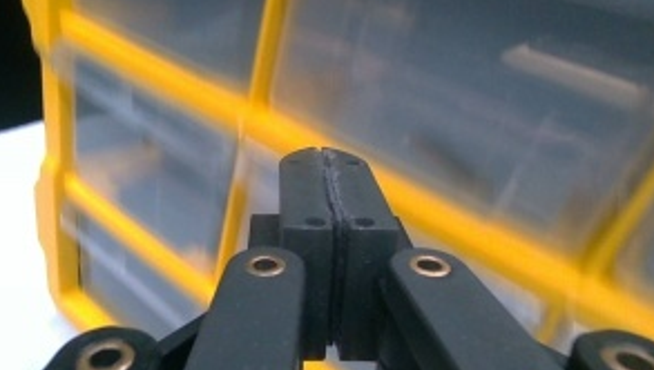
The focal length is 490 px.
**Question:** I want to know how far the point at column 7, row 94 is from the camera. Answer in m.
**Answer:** 0.831

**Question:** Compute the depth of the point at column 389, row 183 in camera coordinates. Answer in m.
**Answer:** 0.164

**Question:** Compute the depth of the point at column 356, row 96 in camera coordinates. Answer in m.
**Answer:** 0.166

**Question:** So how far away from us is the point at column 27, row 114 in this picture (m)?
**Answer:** 0.871

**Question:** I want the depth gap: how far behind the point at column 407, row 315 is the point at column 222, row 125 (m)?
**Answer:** 0.120

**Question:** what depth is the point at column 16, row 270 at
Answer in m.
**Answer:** 0.349

